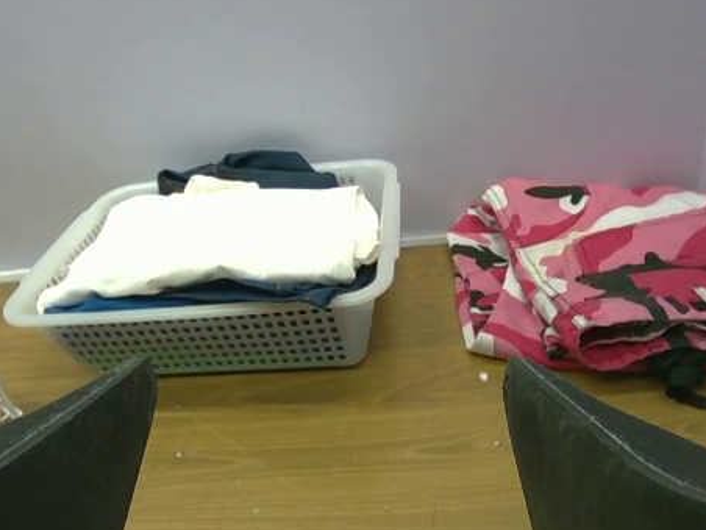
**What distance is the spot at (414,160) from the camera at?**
27.7 in

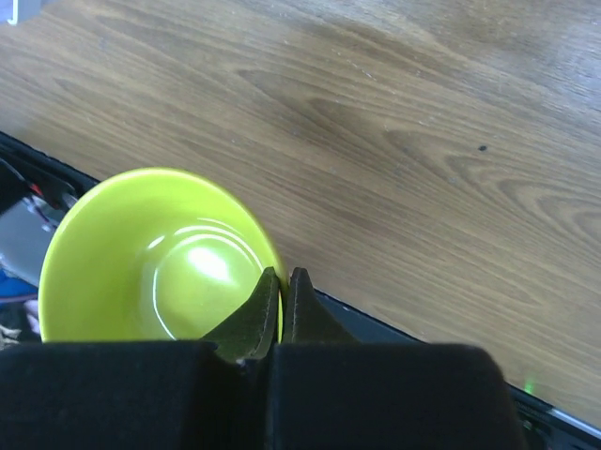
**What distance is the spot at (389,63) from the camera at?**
6.7 in

